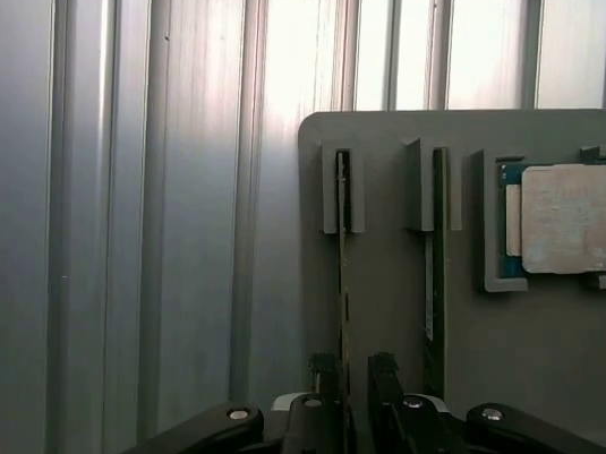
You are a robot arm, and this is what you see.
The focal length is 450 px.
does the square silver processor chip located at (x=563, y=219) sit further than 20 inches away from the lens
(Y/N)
N
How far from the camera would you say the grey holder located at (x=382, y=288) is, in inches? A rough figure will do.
7 inches
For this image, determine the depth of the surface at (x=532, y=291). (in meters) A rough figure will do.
0.18 meters
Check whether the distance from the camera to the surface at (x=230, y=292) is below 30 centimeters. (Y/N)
Y
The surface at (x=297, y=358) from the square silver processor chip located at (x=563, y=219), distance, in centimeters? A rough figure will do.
12 centimeters
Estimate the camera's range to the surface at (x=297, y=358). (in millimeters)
194 millimeters
